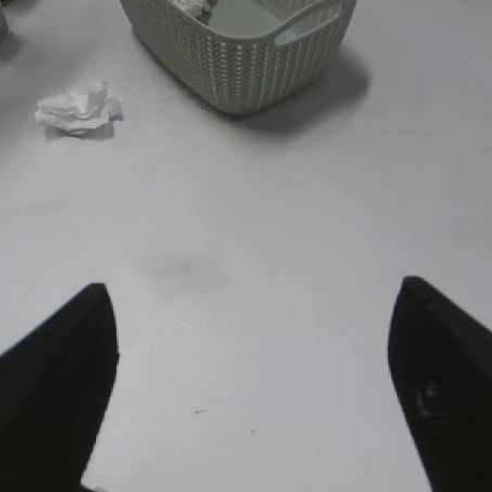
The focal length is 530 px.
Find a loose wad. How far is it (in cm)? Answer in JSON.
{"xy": [77, 106], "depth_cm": 42.8}
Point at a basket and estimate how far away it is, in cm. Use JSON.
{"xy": [237, 67], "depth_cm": 38.5}
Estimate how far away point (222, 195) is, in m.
0.398
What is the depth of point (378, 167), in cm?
41.8
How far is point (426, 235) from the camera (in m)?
0.382
